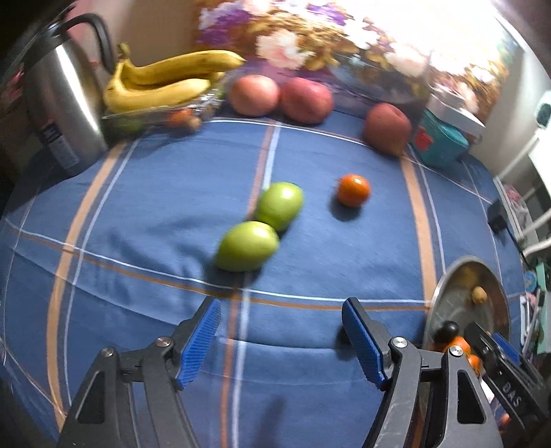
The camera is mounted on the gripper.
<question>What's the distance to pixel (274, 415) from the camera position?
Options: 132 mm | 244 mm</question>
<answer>132 mm</answer>
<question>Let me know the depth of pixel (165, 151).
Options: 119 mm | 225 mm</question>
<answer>225 mm</answer>
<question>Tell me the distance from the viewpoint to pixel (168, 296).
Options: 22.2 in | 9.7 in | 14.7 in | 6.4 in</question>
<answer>6.4 in</answer>
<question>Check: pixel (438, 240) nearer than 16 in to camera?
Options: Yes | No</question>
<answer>Yes</answer>
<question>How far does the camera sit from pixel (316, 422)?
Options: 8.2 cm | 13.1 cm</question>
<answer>13.1 cm</answer>
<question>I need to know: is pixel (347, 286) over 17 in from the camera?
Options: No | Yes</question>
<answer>No</answer>
